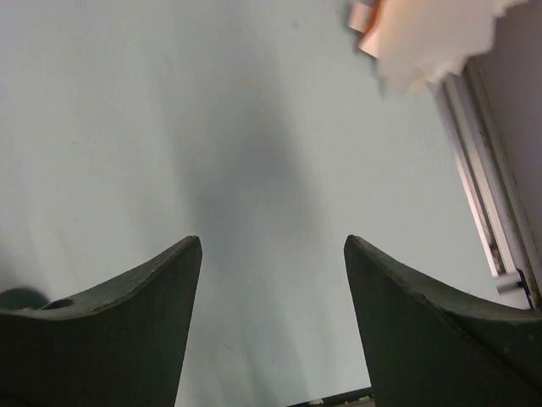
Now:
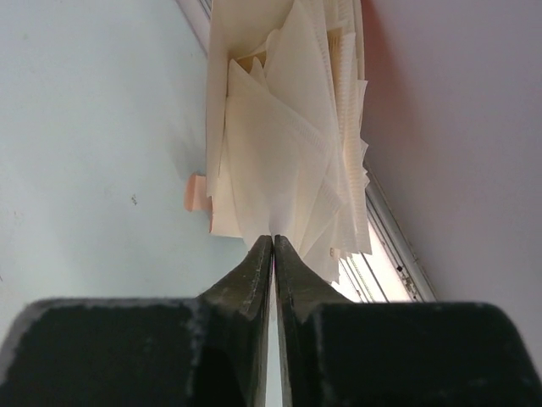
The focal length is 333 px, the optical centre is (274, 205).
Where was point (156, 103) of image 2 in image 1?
out of view
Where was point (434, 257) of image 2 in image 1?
[517, 119]
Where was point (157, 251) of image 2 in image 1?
[303, 70]
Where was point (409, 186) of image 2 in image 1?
[510, 54]
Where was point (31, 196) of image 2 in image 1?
[210, 14]
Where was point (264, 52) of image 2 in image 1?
out of view
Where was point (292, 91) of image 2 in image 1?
out of view
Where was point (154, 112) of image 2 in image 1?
out of view
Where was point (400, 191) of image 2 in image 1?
[500, 61]
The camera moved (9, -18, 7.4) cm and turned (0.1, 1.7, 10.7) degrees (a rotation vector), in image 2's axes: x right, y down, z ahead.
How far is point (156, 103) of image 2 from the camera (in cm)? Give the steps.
Same point in image 1: out of view, so can't triangulate
Estimated depth ≈ 26.7 cm
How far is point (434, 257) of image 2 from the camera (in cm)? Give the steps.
Same point in image 1: (517, 119)
Lens distortion: small
With the camera's turn undone = (517, 119) rotated by (-0.1, -1.7, -10.7) degrees = (483, 80)
Parallax in y = 80 - 257 = -177 px
Pixels from centre = 80 - 205 = -125 px
Depth = (focal length · move down - pixels from centre · move ahead) / parallax = (333 · (-18) - (-125) · 7.4) / (-177) = (-5994 - (-925)) / (-177) = -5069 / (-177) = 28.6 cm
